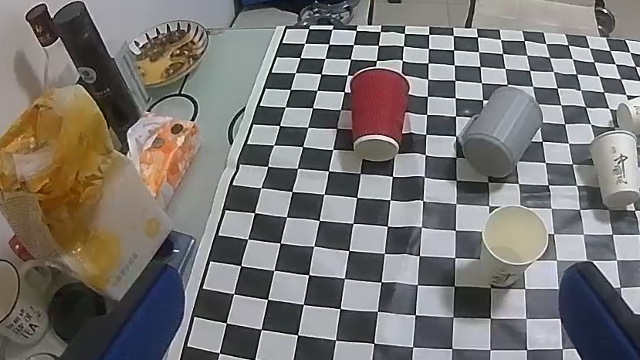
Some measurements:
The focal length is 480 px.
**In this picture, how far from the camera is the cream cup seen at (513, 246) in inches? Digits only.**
19

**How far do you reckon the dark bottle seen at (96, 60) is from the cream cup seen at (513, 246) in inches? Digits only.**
23

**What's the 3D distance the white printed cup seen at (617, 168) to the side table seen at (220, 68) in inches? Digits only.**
26

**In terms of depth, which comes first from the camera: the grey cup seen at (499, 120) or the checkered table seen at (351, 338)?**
checkered table

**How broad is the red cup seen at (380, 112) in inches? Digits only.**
3

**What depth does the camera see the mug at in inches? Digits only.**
18

